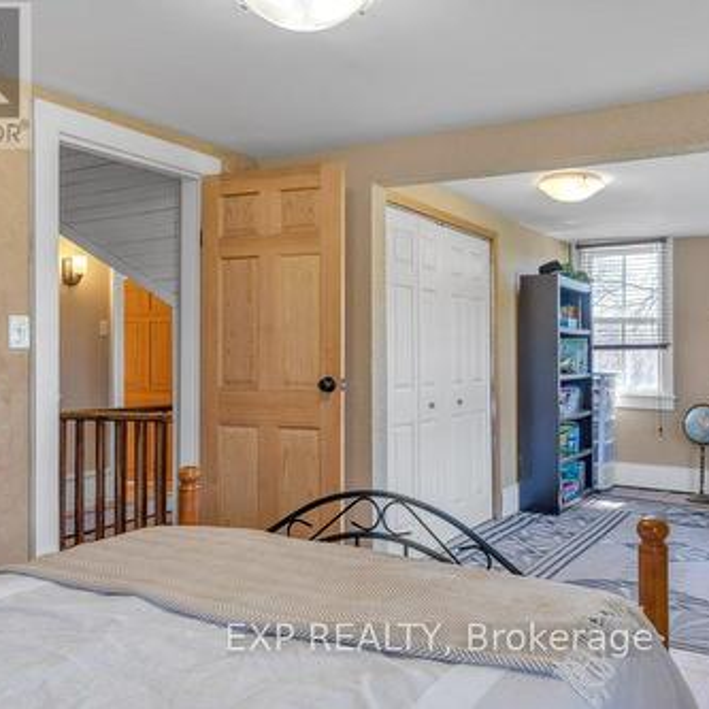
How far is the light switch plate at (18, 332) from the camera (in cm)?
272.3
